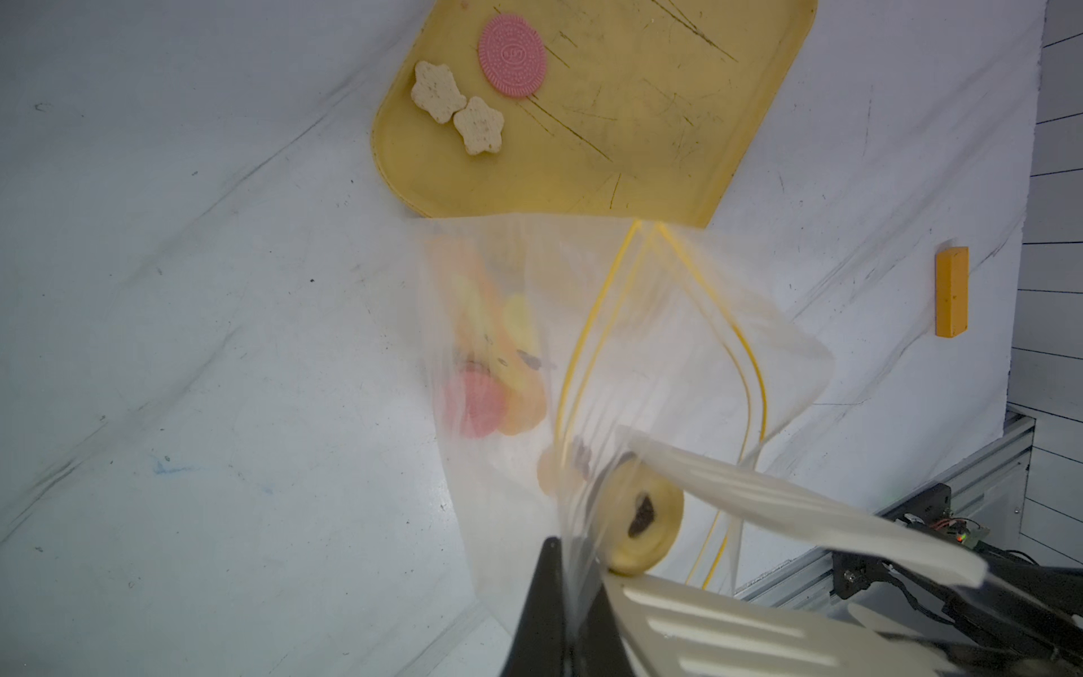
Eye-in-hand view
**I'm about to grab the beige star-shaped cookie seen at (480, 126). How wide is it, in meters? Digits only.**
0.028

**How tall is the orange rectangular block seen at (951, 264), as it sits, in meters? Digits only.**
0.021

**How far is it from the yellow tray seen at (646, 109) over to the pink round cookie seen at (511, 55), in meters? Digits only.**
0.100

